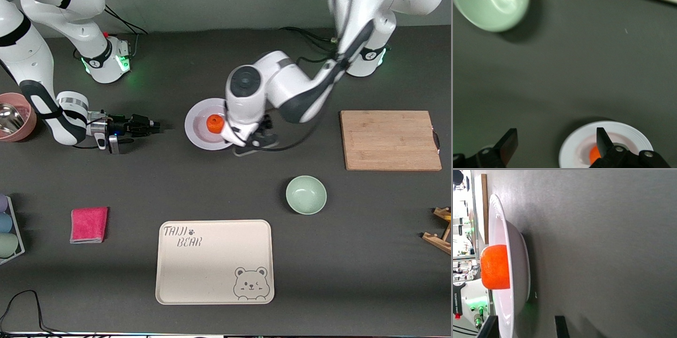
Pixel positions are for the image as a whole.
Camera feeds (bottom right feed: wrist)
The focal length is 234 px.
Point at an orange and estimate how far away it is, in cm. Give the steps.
Position in the image: (495, 267)
Edge pixels: (493, 245), (496, 289)
Apparent size = sqrt((496 - 493)^2 + (289 - 245)^2) = 44 px
Physical size ≈ 6.3 cm
Depth = focal length * physical size / apparent size = 234 * 6.3 / 44 = 33.5 cm
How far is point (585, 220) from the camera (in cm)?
15.9
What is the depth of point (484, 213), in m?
0.793
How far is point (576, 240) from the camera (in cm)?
17.2
